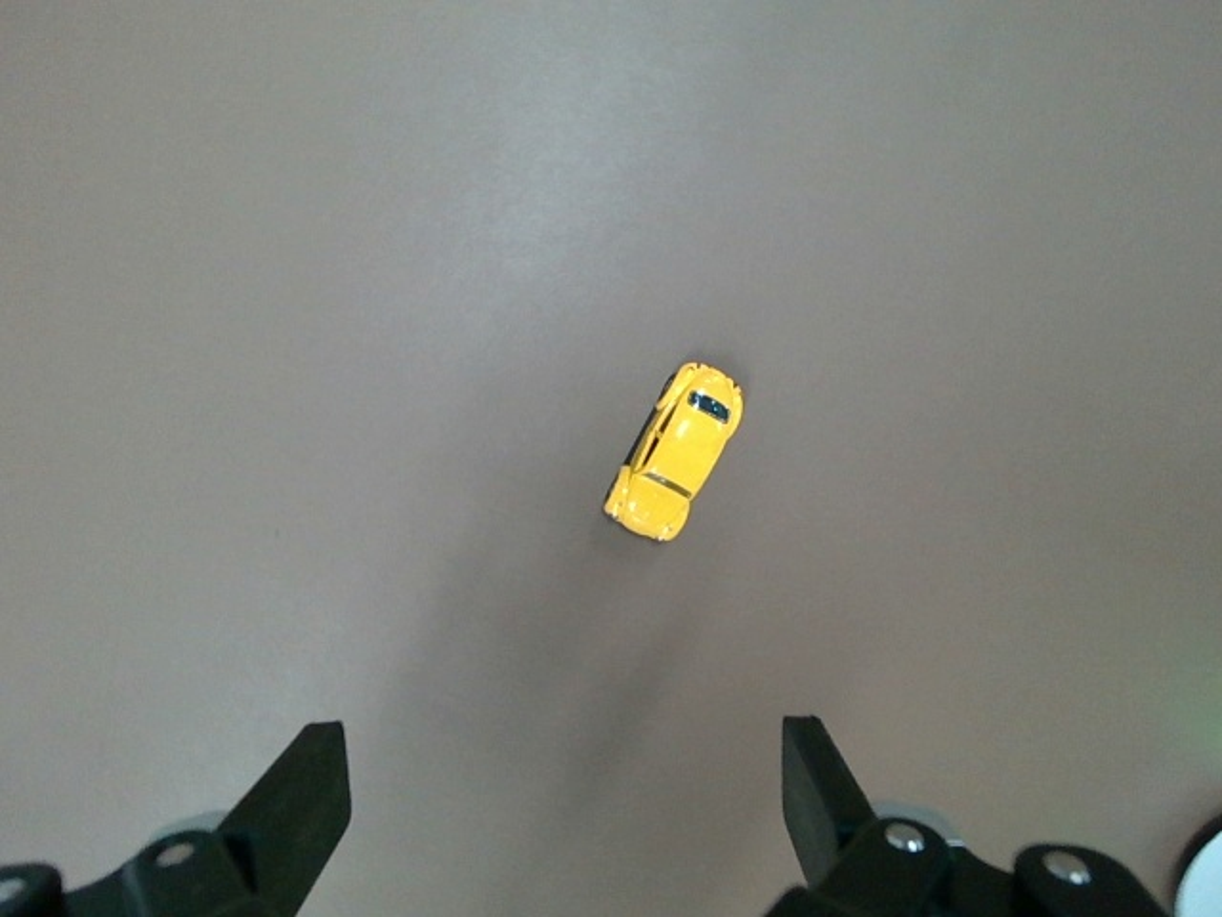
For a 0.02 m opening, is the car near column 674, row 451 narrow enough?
No.

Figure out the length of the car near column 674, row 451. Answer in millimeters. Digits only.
105

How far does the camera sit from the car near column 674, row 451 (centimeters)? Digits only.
41.4

